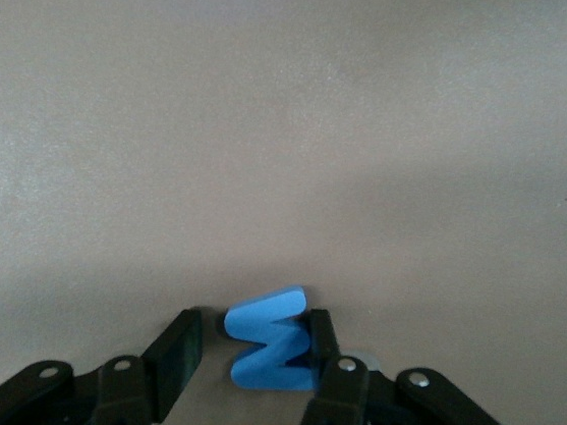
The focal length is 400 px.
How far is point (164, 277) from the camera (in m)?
0.153
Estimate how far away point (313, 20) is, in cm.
15.3
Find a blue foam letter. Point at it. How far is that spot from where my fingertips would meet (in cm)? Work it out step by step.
Where the fingertips would meet: at (253, 343), depth ≈ 16.4 cm
Blue foam letter: at (260, 319), depth ≈ 14.5 cm
Ahead = object depth - fingertip depth = 14.5 - 16.4 = -1.9 cm
Right of the fingertips ≈ 0.4 cm
Down from the fingertips ≈ -1.6 cm
Straight-line distance = sqrt(ahead^2 + right^2 + down^2) = sqrt((-1.9)^2 + 0.4^2 + (-1.6)^2) = 2.5 cm
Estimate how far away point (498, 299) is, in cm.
15.8
